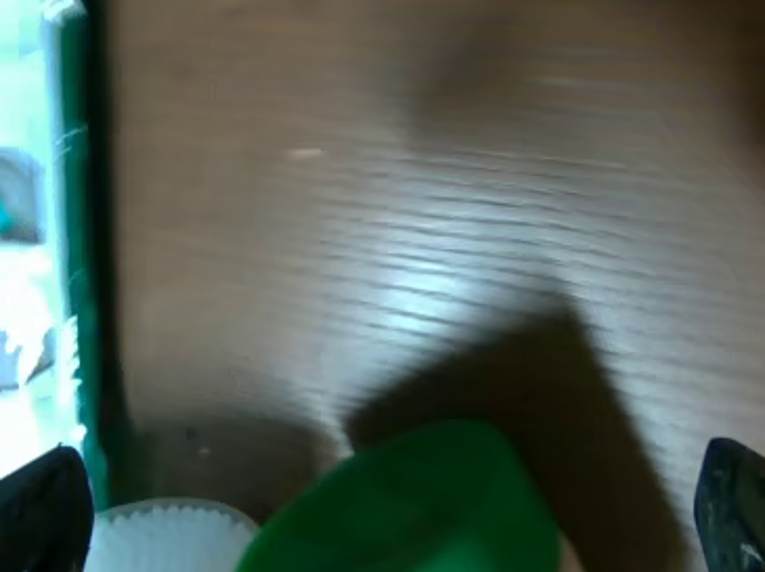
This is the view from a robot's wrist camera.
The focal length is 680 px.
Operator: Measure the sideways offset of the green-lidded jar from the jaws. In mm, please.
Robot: 7 right
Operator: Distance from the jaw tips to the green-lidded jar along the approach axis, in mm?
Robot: 20
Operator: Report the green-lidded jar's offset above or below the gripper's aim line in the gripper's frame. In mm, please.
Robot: 31 down
